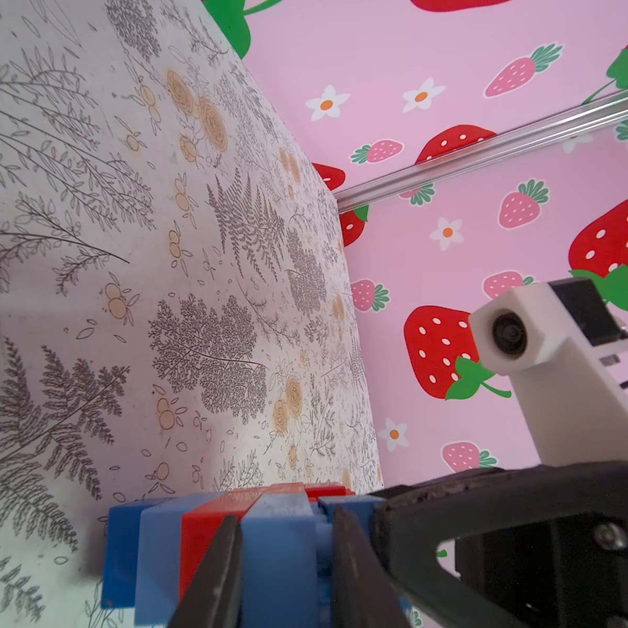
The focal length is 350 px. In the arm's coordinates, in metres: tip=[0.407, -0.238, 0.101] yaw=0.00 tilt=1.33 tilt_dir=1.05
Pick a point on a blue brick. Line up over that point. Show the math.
Blue brick: pixel (157, 579)
Where the gripper would land: (140, 530)
Offset right in the image ~ 0.010 m
Offset up in the image ~ -0.014 m
Image right, in the arm's axes = (cos(yaw), sin(yaw)) = (cos(0.00), sin(0.00)) = (1.000, 0.000)
Image up, in the arm's axes = (-sin(yaw), cos(yaw)) = (0.000, 1.000)
Move = offset right * image right + offset up * image up = 0.010 * (1.000, 0.000) + (-0.014) * (0.000, 1.000) = (0.010, -0.014) m
Target = tip + move = (0.407, -0.238) + (0.010, -0.014) = (0.417, -0.252) m
Length of the move = sqrt(0.010**2 + (-0.014)**2) = 0.017 m
Already lined up (within 0.02 m)? 0.017 < 0.02, so yes
